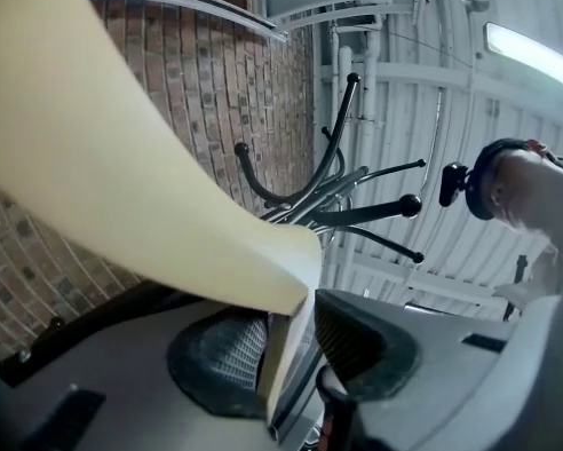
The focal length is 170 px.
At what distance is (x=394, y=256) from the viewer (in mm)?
1813

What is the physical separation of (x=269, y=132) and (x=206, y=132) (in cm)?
38.6

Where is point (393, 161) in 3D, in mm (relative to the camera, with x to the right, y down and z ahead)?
(1031, -571, 1340)

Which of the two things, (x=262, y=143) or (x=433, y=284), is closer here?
(x=262, y=143)

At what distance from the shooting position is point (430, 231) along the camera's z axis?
1.43 metres

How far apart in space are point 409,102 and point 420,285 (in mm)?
1931

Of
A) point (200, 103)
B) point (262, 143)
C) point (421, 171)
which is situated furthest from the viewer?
point (421, 171)

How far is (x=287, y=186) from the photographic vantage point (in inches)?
45.15

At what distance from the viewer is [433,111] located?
93.5 cm

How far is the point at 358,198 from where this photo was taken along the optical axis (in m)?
1.36

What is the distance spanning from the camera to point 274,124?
844mm

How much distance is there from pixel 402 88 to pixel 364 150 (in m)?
0.72

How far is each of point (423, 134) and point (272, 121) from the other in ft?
4.28

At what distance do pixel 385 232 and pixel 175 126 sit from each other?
201.1 cm

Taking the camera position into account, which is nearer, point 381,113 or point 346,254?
point 381,113

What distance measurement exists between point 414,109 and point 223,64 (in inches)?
58.63

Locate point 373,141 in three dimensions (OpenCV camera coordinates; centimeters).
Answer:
(85.0, -76.6, 134.5)

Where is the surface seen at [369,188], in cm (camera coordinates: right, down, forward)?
(88.7, -36.6, 159.1)

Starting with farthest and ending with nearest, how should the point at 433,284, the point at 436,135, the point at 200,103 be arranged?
the point at 433,284, the point at 436,135, the point at 200,103

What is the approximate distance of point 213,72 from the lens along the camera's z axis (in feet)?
1.56

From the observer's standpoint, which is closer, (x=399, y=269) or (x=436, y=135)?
(x=436, y=135)

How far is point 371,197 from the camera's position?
1627 millimetres

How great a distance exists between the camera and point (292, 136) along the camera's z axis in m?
1.02
